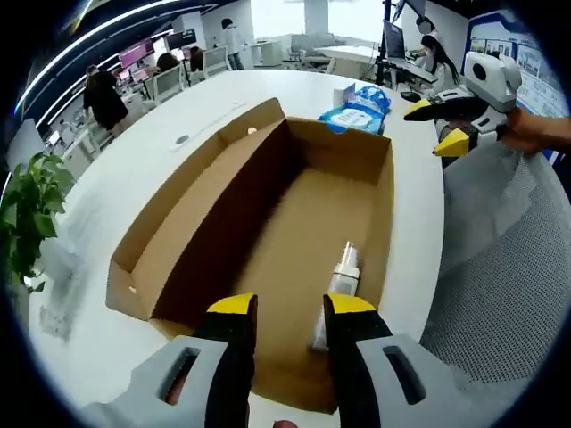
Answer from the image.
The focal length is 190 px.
Let me know the depth of the surface at [426, 234]. Measure in cm. Return JSON. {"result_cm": 22.9}
Which of these two is further from the camera: the surface at [382, 242], the surface at [419, 135]? Return JSON. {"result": "surface at [419, 135]"}
Depth of the surface at [377, 78] from the viewer? Measure in cm. Return JSON. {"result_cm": 83.5}
How far is the surface at [283, 193] from me, looking through this camera? Measure in cm. Return JSON. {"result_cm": 27.9}
